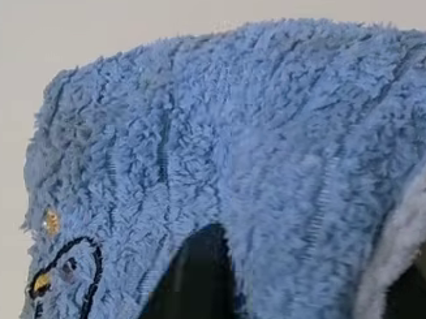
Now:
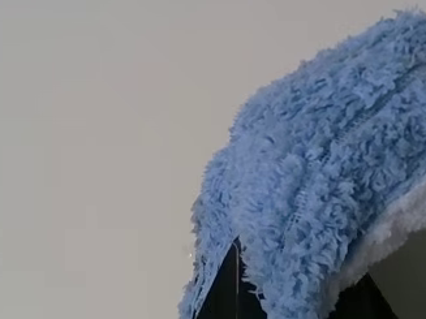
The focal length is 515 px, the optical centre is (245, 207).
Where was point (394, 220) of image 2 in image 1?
moved
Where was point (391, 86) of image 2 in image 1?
moved
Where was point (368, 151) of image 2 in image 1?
moved
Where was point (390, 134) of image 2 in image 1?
moved
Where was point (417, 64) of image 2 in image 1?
moved
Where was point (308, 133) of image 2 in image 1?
moved
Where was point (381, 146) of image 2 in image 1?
moved
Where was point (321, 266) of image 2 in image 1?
moved
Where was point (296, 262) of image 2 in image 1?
moved
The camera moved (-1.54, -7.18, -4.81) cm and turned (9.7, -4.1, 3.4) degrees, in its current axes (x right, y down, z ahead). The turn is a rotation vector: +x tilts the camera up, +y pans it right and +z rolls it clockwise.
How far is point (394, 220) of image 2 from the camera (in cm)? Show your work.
Match in image 1: it moved, so can't triangulate
Depth ≈ 9.0 cm
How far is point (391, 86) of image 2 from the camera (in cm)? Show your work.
Match in image 1: it moved, so can't triangulate
Depth ≈ 9.2 cm
